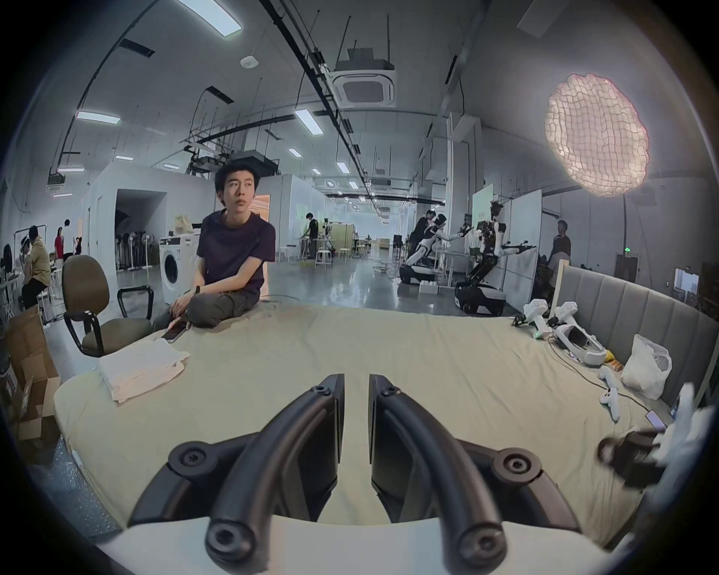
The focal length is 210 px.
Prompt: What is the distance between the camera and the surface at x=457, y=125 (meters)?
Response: 3.230 meters.

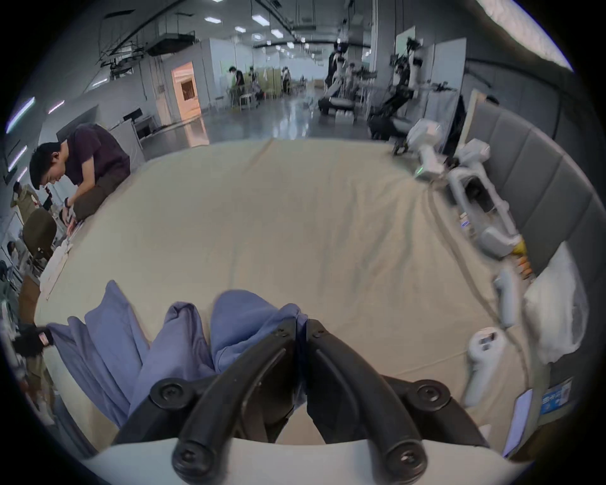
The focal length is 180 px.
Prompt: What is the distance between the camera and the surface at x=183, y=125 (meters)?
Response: 3.901 meters.

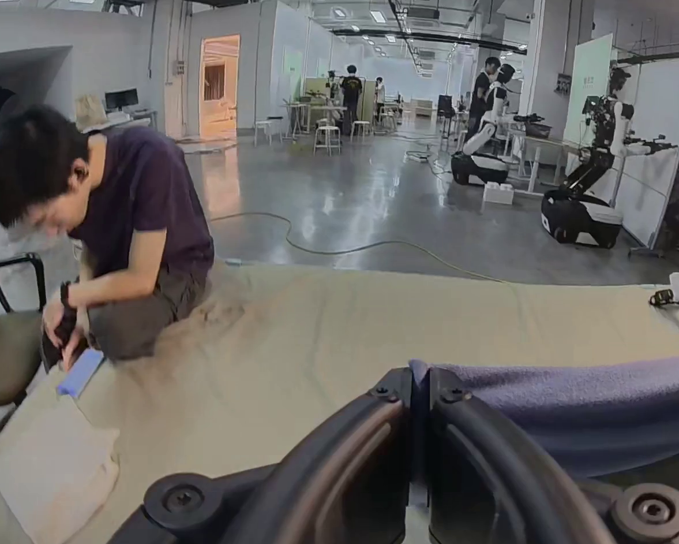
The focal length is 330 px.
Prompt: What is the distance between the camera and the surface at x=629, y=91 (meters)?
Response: 2.039 meters.

